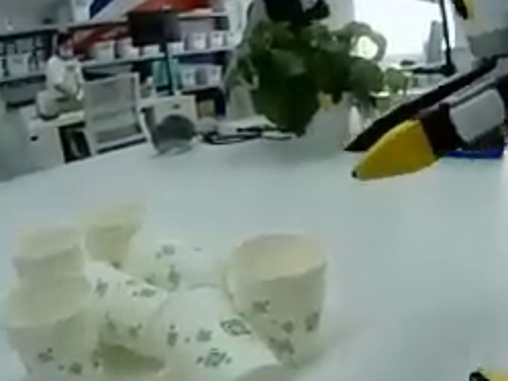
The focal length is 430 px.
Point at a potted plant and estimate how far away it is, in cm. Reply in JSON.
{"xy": [302, 72], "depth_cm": 82.6}
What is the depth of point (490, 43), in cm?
23.4
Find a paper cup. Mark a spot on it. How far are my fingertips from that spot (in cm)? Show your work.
Where the fingertips would meet: pixel (211, 348), depth ≈ 12.4 cm
Paper cup: pixel (276, 269), depth ≈ 27.8 cm
Ahead = object depth - fingertip depth = 27.8 - 12.4 = 15.4 cm
Right of the fingertips ≈ 4.0 cm
Down from the fingertips ≈ 0.7 cm
Distance = √(ahead² + right² + down²) = √(15.4² + 4.0² + 0.7²) = 15.9 cm
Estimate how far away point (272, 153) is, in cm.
99.7
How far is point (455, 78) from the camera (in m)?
0.285
